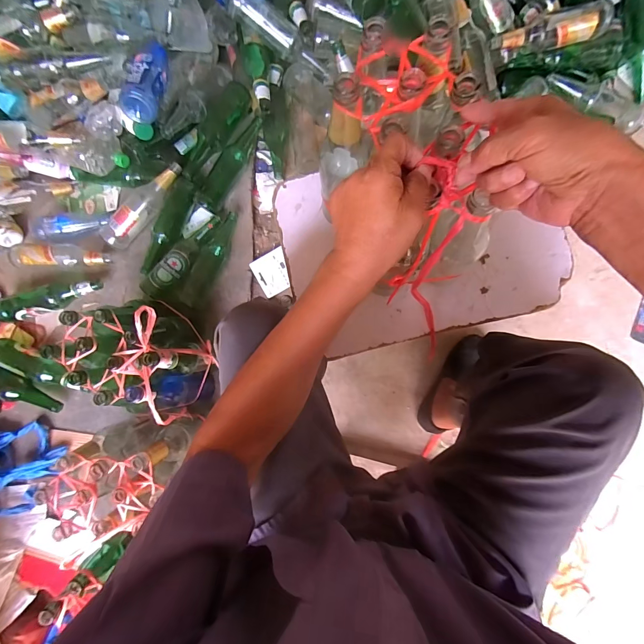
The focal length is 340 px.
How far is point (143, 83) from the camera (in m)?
0.679
